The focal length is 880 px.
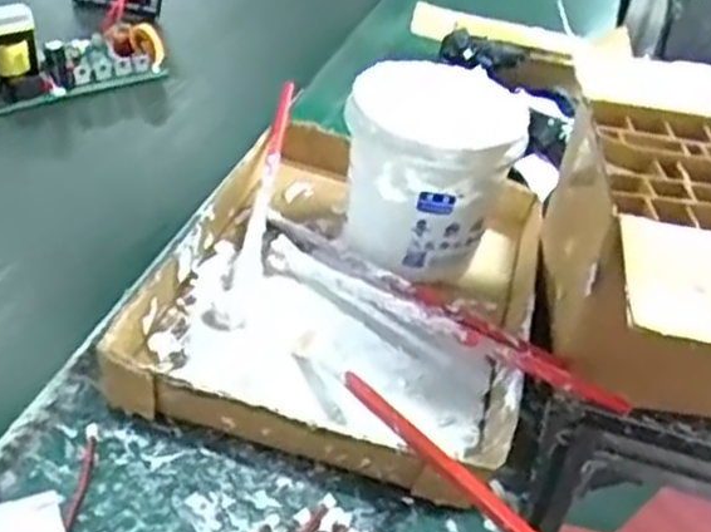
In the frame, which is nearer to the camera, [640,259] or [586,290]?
[640,259]

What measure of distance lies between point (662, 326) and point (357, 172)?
0.26m

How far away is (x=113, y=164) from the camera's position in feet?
2.66

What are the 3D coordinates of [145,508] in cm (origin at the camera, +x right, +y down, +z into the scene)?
(-10.9, 12.6, 45.7)

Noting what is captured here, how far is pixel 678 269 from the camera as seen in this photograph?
1.485 ft

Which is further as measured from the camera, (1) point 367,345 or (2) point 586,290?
(1) point 367,345

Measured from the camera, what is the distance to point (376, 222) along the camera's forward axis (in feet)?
2.04

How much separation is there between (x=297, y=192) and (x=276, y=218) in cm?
5.0

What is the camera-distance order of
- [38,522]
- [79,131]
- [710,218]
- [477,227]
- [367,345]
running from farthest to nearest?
[79,131] > [477,227] > [367,345] > [710,218] > [38,522]

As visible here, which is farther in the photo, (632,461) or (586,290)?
(632,461)

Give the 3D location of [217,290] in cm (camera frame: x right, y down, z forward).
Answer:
(-9.3, 1.7, 59.4)

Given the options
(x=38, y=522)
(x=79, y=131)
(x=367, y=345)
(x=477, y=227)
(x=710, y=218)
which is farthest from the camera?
(x=79, y=131)

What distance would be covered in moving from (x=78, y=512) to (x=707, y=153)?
1.434ft

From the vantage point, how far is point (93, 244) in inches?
30.52

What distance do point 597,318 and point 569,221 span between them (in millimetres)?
116

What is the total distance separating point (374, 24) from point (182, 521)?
71.2 centimetres

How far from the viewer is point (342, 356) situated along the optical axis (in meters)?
0.56

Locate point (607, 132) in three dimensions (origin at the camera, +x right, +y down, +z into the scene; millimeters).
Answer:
(165, -88, 569)

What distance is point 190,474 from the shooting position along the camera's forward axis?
0.48 metres

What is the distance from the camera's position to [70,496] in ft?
1.50

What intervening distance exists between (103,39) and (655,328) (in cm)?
66.2

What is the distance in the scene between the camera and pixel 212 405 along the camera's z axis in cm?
48.8

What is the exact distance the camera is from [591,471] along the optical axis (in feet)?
1.96
